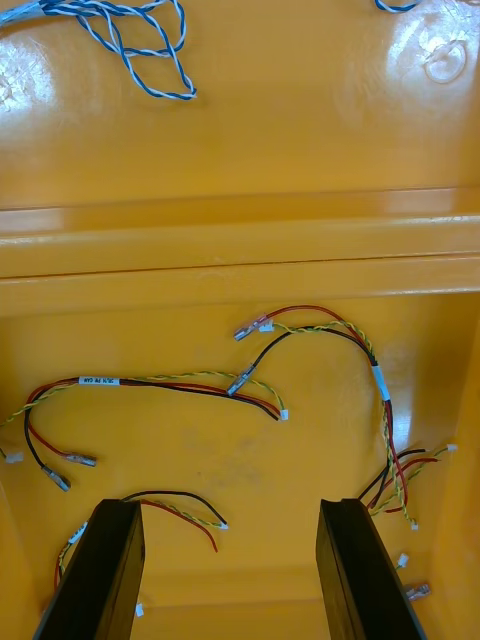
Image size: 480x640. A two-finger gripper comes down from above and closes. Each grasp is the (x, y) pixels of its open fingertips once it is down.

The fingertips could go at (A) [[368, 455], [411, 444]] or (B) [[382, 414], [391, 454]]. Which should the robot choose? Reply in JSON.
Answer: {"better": "A", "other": "too_narrow"}

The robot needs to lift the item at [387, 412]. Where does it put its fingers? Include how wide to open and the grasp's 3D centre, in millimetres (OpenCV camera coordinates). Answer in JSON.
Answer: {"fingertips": [[363, 429], [410, 417]], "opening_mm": 30, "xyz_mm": [97, 65, 246]}

